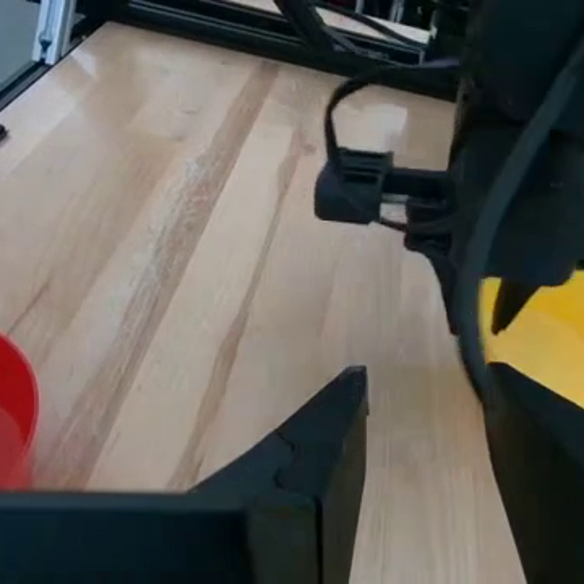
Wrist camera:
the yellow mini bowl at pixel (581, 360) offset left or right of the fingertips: Right by 12.6 centimetres.
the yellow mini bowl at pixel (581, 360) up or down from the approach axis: Down.
